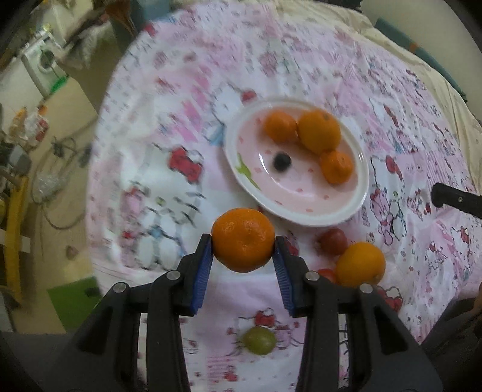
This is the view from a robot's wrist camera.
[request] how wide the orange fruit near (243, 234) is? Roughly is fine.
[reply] 4 cm
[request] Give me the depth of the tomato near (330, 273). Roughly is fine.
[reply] 17 cm
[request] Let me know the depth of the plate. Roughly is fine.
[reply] 22 cm
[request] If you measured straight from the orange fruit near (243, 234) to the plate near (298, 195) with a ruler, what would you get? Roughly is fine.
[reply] 13 cm
